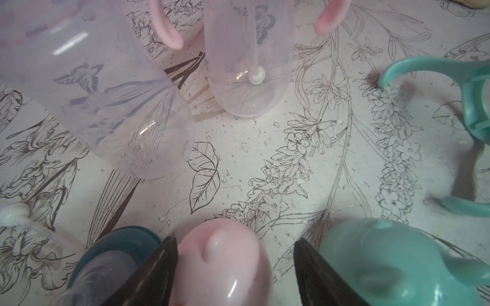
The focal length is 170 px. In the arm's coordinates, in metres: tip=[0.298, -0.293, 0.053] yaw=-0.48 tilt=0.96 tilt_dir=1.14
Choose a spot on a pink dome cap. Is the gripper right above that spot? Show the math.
Pink dome cap: pixel (222, 267)
Where the gripper would land: (237, 247)
Gap right in the picture ~ -0.007 m
Gap up in the picture ~ -0.008 m
Picture right, in the arm's axes = (cos(yaw), sin(yaw)) = (cos(-0.48), sin(-0.48)) = (0.887, -0.462)
Picture up, in the arm's axes = (-sin(yaw), cos(yaw)) = (0.462, 0.887)
Move = gap right * picture right + gap up * picture up = -0.007 * (0.887, -0.462) + (-0.008) * (0.462, 0.887) = (-0.010, -0.004) m
Target = tip + move = (0.298, -0.293) + (-0.010, -0.004) = (0.288, -0.297) m
Length of the move = sqrt((-0.010)**2 + (-0.004)**2) = 0.011 m
Lined up (within 0.02 m)? 0.011 < 0.02, so yes
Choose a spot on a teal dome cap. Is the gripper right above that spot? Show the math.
Teal dome cap: pixel (384, 264)
Where the gripper would land: (237, 247)
Gap right in the picture ~ 0.074 m
Gap up in the picture ~ -0.008 m
Picture right, in the arm's axes = (cos(yaw), sin(yaw)) = (cos(-0.48), sin(-0.48)) = (0.887, -0.462)
Picture up, in the arm's axes = (-sin(yaw), cos(yaw)) = (0.462, 0.887)
Move = gap right * picture right + gap up * picture up = 0.074 * (0.887, -0.462) + (-0.008) * (0.462, 0.887) = (0.062, -0.041) m
Target = tip + move = (0.298, -0.293) + (0.062, -0.041) = (0.360, -0.334) m
Length of the move = sqrt(0.062**2 + (-0.041)**2) = 0.074 m
Lined up (within 0.02 m)? 0.074 >= 0.02, so no
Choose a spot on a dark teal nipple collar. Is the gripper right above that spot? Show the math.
Dark teal nipple collar: pixel (117, 246)
Where the gripper would land: (237, 247)
Gap right in the picture ~ -0.085 m
Gap up in the picture ~ 0.001 m
Picture right, in the arm's axes = (cos(yaw), sin(yaw)) = (cos(-0.48), sin(-0.48)) = (0.887, -0.462)
Picture up, in the arm's axes = (-sin(yaw), cos(yaw)) = (0.462, 0.887)
Move = gap right * picture right + gap up * picture up = -0.085 * (0.887, -0.462) + 0.001 * (0.462, 0.887) = (-0.075, 0.040) m
Target = tip + move = (0.298, -0.293) + (-0.075, 0.040) = (0.223, -0.253) m
Length of the move = sqrt((-0.075)**2 + 0.040**2) = 0.085 m
Lined up (within 0.02 m)? 0.085 >= 0.02, so no
